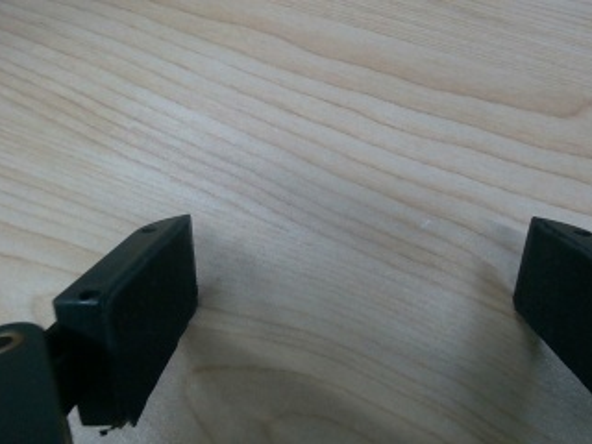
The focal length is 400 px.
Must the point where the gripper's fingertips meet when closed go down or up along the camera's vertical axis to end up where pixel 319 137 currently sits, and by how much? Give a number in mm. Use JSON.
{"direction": "up", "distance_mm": 35}

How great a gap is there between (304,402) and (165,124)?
0.304 ft

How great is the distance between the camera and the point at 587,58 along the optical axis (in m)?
0.136

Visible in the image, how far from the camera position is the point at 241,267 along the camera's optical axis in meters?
0.106

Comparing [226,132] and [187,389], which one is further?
[226,132]

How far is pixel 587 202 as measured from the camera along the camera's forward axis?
0.359 feet

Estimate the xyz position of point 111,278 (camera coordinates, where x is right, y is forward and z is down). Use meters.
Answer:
(-0.029, 0.065, 0.009)

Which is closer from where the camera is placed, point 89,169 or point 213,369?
point 213,369

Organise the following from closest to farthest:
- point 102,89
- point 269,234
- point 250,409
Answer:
1. point 250,409
2. point 269,234
3. point 102,89

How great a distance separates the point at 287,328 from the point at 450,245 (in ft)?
0.158

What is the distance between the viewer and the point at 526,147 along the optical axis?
119mm

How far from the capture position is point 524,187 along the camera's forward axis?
0.113 m

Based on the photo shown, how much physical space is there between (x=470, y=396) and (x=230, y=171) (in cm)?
8.6

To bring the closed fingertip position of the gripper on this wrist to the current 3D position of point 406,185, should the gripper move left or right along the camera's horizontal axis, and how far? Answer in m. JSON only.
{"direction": "right", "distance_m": 0.018}

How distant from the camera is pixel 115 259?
71 millimetres

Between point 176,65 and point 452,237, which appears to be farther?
point 176,65

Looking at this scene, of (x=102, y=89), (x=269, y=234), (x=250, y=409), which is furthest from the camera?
(x=102, y=89)

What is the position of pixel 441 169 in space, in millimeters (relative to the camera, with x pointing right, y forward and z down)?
(43, 117, -16)

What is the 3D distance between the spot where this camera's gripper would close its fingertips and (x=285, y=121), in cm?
4.7

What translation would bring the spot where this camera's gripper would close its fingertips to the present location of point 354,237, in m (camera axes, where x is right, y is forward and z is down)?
(0.001, -0.004, -0.004)

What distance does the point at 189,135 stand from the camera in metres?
0.127

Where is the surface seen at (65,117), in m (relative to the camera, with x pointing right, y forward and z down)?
(-0.075, 0.133, -0.034)

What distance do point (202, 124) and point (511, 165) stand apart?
0.096 meters

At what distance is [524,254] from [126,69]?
0.450ft

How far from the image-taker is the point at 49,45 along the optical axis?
15.0 centimetres

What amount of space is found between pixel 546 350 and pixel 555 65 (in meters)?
0.100

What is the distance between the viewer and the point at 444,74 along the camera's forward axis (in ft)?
0.442
